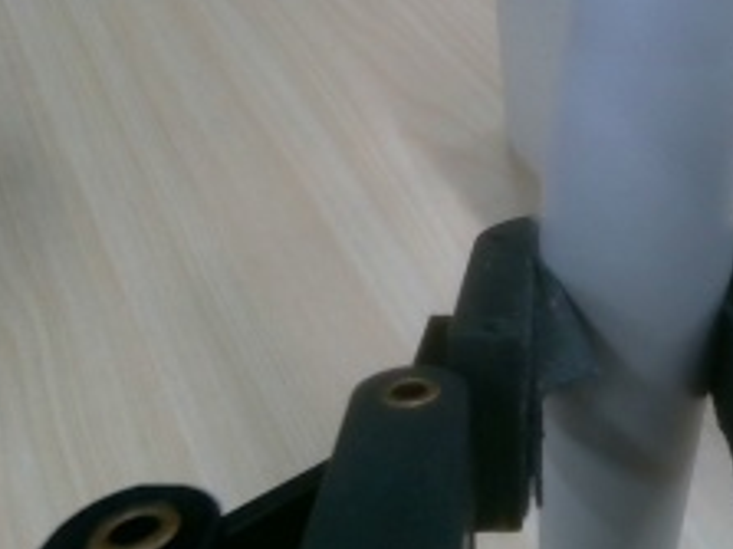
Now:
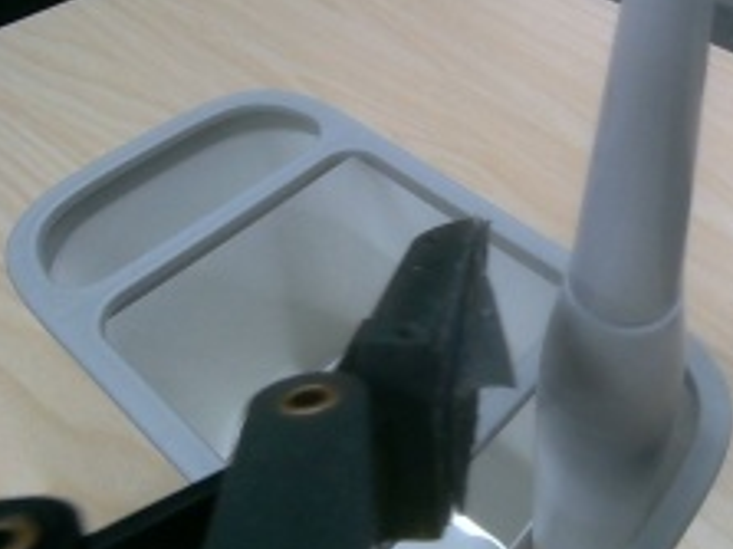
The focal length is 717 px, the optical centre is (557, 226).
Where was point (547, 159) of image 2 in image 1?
out of view
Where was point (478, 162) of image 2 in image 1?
out of view
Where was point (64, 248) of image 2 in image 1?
out of view
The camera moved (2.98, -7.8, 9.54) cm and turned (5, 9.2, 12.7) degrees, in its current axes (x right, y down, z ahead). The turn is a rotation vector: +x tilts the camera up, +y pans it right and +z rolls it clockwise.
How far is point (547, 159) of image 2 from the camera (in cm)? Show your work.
Same point in image 1: out of view, so can't triangulate
Depth ≈ 33.4 cm
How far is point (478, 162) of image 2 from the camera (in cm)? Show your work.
Same point in image 1: out of view, so can't triangulate
Depth ≈ 33.2 cm
